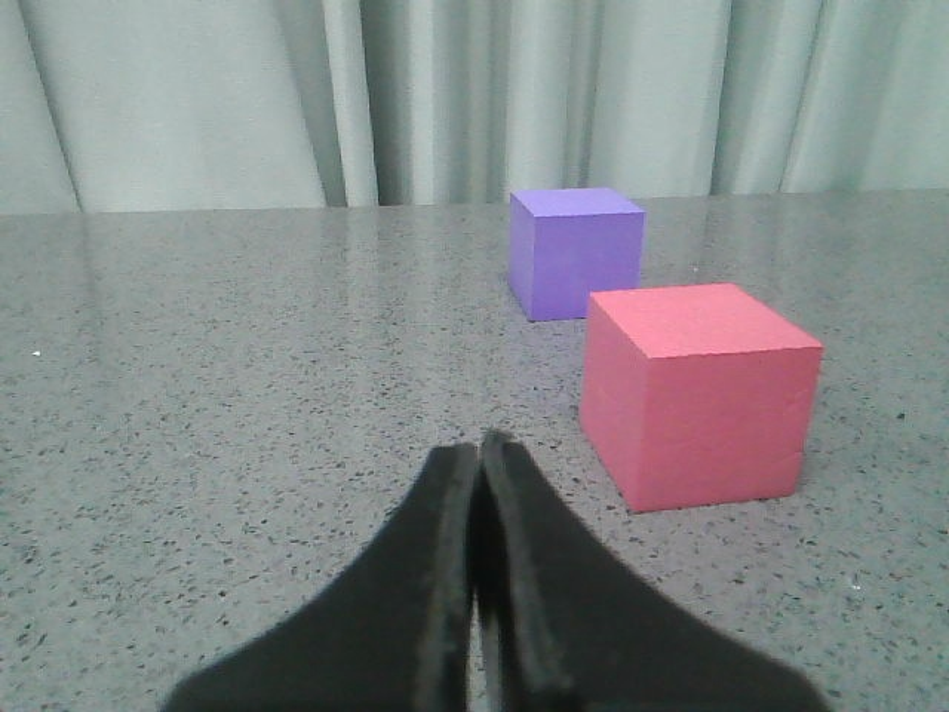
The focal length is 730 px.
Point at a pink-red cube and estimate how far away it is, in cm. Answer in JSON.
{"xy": [700, 378], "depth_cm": 23.2}
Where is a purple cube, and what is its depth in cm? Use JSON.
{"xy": [579, 236], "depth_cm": 38.6}
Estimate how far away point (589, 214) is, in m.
0.382
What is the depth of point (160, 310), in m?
0.416
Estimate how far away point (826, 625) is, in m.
0.204
